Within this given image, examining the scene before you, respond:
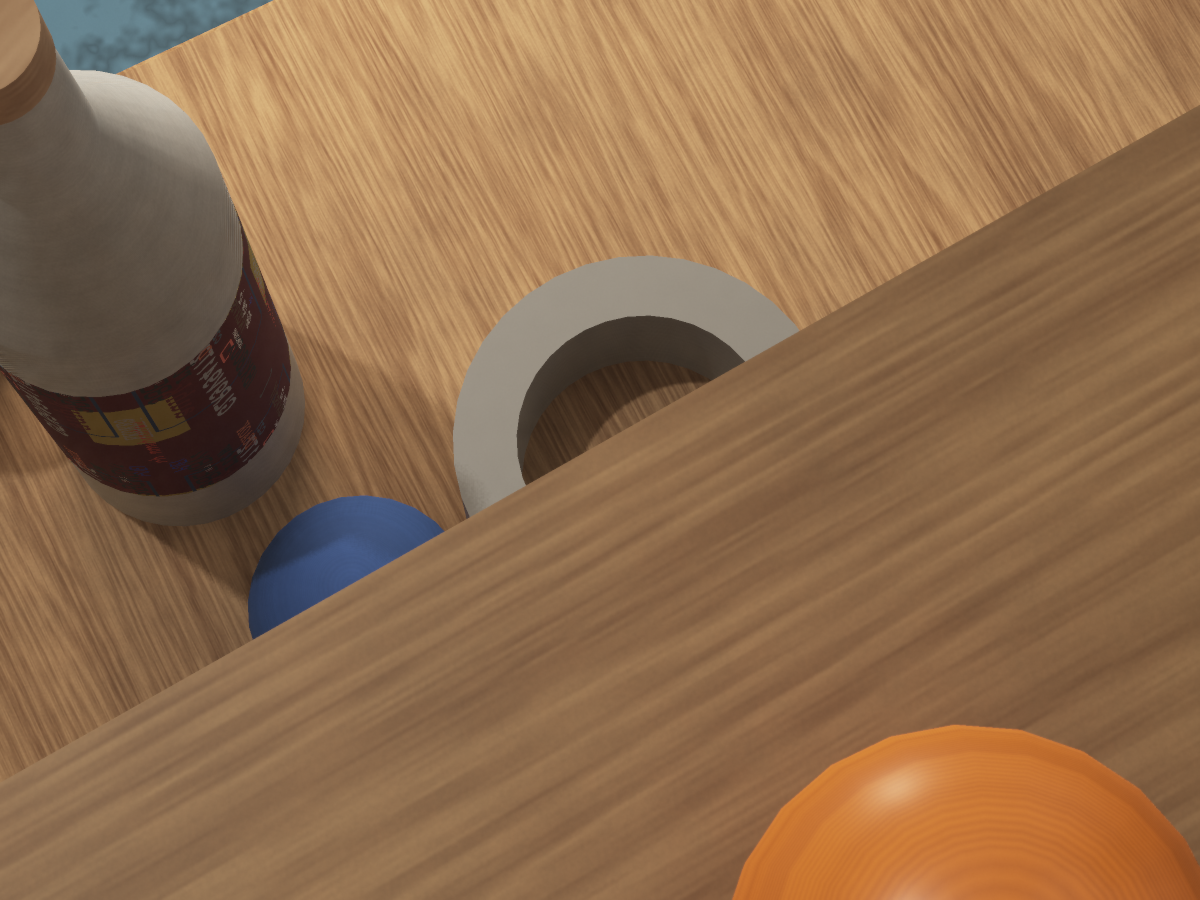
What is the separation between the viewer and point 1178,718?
1.407 ft

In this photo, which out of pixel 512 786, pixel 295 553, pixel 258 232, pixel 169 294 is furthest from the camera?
pixel 258 232

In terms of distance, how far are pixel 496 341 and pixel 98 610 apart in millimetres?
151

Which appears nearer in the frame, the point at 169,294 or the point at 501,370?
the point at 169,294

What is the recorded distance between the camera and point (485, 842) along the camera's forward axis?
0.425 metres

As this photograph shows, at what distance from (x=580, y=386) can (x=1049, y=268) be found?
445mm

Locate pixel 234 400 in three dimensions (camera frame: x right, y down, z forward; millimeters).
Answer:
(-102, -14, 785)

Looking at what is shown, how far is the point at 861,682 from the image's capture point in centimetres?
43.1

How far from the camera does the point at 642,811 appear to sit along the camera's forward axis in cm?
42.6

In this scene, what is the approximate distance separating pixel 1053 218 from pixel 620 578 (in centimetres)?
9.0

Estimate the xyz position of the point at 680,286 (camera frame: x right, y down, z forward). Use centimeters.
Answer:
(2.4, -4.9, 84.3)

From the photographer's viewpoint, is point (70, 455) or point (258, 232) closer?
point (70, 455)

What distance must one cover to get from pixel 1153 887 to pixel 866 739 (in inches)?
2.82

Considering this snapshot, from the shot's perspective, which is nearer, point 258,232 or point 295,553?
point 295,553

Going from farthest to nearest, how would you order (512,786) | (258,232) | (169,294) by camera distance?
(258,232) → (169,294) → (512,786)

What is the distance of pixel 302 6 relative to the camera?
0.918 metres

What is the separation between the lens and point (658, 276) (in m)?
0.843

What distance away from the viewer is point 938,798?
368 mm

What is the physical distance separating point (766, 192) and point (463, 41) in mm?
110

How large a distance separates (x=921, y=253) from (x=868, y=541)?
46.9 centimetres

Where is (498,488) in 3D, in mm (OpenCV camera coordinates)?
(-30, 11, 827)

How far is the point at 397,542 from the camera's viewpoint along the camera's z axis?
810 mm

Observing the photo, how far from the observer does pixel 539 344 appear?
83.8 cm
